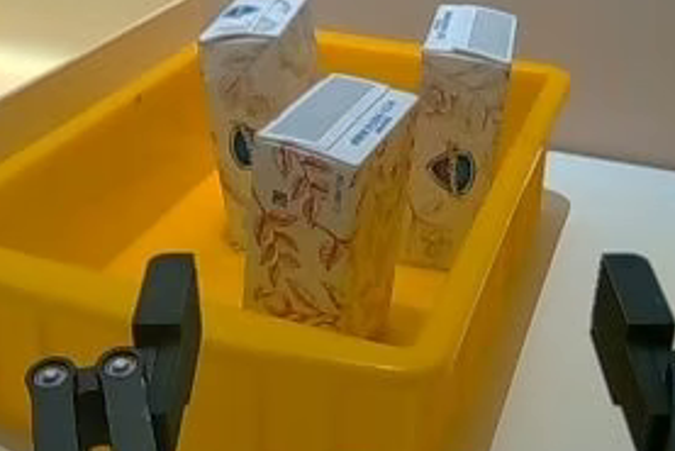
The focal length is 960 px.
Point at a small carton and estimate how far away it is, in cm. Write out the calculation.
Pixel: (469, 49)
Opposite edges: (437, 267), (474, 7)
Size in pixels = √((474 - 437)² + (267 - 7)²) = 263 px
Actual size ≈ 11.1 cm
Depth = focal length × actual size / size in pixels = 960 × 11.1 / 263 = 40.5 cm
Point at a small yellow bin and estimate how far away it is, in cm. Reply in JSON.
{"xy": [313, 379], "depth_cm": 24.7}
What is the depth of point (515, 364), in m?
0.361
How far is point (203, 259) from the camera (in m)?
0.415
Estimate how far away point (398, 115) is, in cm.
31.3
